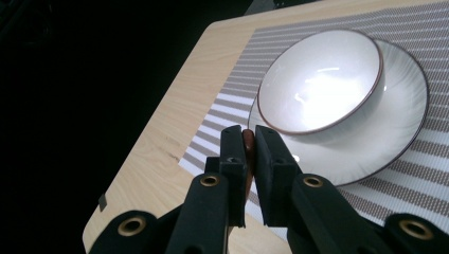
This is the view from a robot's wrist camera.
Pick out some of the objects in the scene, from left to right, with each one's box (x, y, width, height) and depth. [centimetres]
1. striped placemat: [179, 1, 270, 232], 19.0 cm
2. white plate: [248, 40, 181, 146], 21.2 cm

